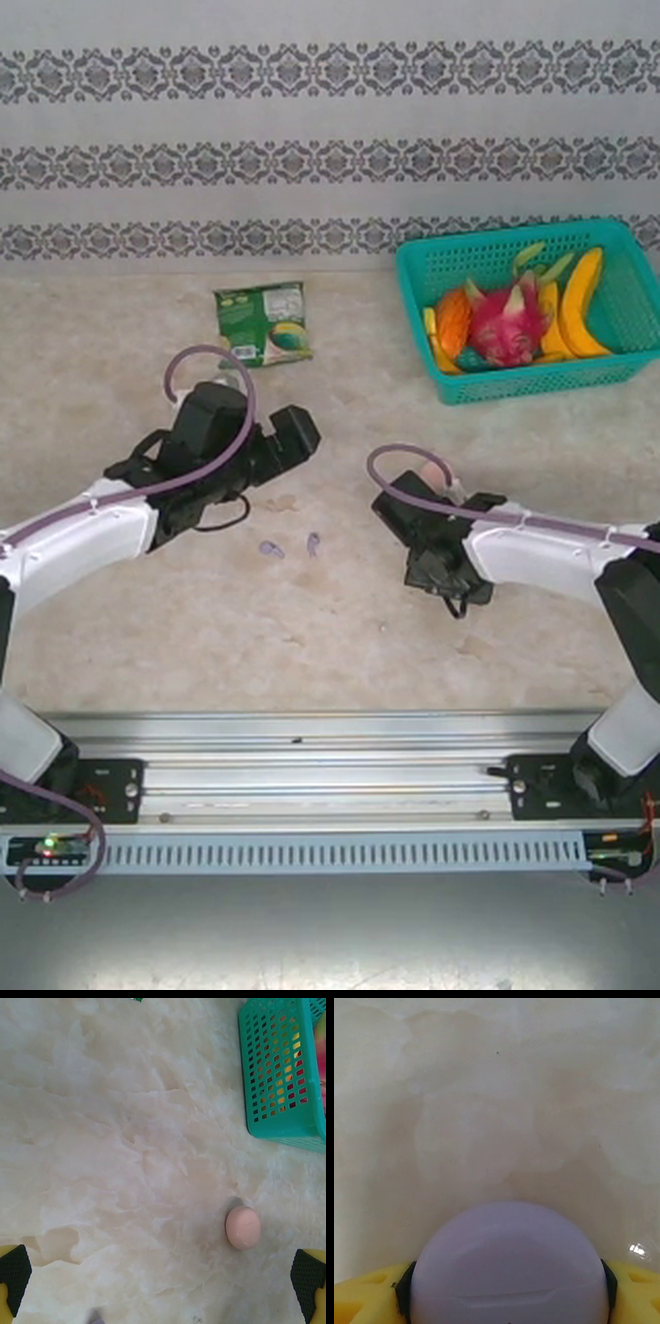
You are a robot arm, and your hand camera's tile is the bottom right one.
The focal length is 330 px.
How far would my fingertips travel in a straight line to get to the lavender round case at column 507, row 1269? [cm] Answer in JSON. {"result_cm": 2}
